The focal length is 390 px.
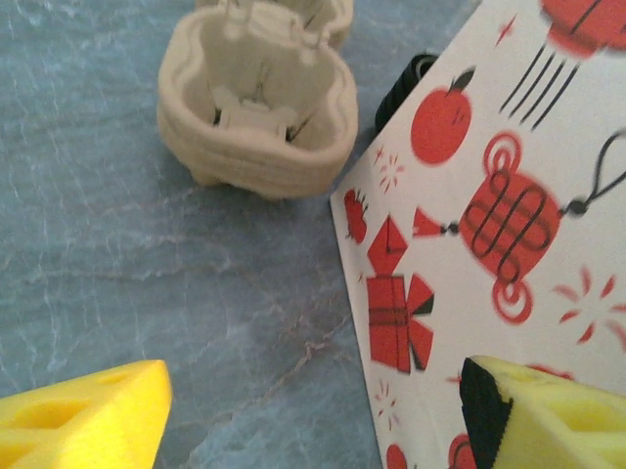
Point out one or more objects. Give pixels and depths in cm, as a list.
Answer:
- pulp cup carrier [256, 108]: 24.6 cm

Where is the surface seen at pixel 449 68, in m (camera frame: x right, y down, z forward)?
(0.061, -0.072, 0.164)

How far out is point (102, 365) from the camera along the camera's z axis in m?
0.18

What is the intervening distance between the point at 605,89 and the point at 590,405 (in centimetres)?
8.7

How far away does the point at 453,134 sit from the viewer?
0.16 metres

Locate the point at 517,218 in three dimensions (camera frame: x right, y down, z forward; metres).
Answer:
(0.070, -0.006, 0.128)

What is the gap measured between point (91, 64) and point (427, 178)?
0.760ft

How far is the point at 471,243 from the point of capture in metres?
0.15

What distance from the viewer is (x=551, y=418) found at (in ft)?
0.20

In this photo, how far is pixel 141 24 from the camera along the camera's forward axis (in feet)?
0.94

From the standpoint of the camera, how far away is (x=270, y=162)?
186 millimetres

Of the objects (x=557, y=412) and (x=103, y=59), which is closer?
(x=557, y=412)

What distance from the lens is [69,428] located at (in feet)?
0.20

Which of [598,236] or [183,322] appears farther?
[183,322]

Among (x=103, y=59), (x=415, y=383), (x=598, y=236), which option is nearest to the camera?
(x=598, y=236)

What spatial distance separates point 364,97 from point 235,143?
199 mm

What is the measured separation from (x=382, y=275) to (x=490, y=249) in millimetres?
71

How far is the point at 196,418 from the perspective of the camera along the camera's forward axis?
0.18m
